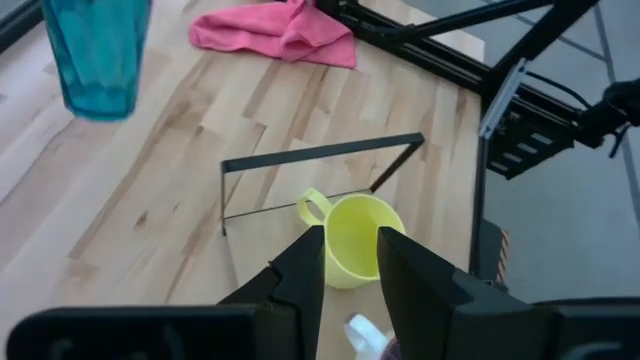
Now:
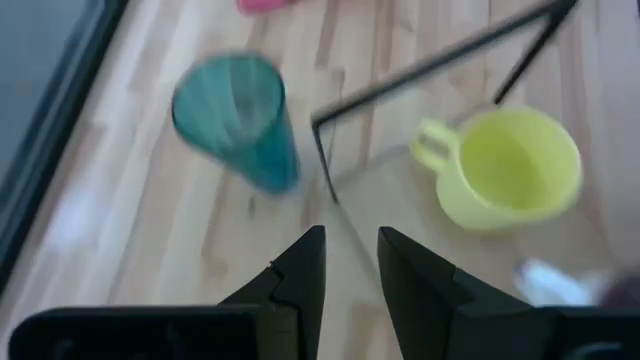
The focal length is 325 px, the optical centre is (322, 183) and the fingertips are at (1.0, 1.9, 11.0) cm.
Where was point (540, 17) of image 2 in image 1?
[406, 144]
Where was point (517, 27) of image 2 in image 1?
[395, 144]
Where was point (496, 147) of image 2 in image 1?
[358, 222]
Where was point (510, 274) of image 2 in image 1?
[342, 323]
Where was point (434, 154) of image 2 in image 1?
[313, 216]
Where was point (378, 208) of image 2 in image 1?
[259, 248]
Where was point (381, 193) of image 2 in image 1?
[264, 237]
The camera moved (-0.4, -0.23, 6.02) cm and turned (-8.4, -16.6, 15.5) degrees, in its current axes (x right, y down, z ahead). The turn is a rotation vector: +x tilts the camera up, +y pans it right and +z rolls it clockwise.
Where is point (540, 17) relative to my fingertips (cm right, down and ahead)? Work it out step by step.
Same point in image 1: (406, 144)
Lens distortion: too large to triangulate
Depth by eye ≈ 21.7 cm
Right of the camera ≈ 14.7 cm
Down from the camera ≈ -11.2 cm
From the fingertips = (right, down, depth) - fingertips = (14.7, -11.2, 21.7) - (1.0, 1.9, 11.0) = (13.7, -13.1, 10.7) cm
Between the fingers? no
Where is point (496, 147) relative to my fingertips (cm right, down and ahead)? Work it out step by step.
Same point in image 1: (358, 222)
Lens distortion: small
Without the rotation = (358, 222) rotated by (8.4, 16.6, -15.5) degrees = (461, 150)
Shift in x = 461 - 496 = -35 px
Pixels from centre = 461 - 322 = 139 px
Depth = (focal length · move right - pixels from centre · move ahead) / shift = (325 · (-0.4) - 139 · 6.02) / (-35) = (-130 - 836.78) / (-35) = -966.78 / (-35) = 27.6 cm
Right of the camera = (x - centre x) · depth / focal length = (496 - 322) · 27.6 / 325 = 14.8 cm
Down from the camera = (y - centre y) · depth / focal length = (147 - 183) · 27.6 / 325 = -3.1 cm
From the fingertips = (right, down, depth) - fingertips = (14.8, -3.1, 27.6) - (1.0, 1.9, 11.0) = (13.8, -5.0, 16.6) cm
Between the fingers? no
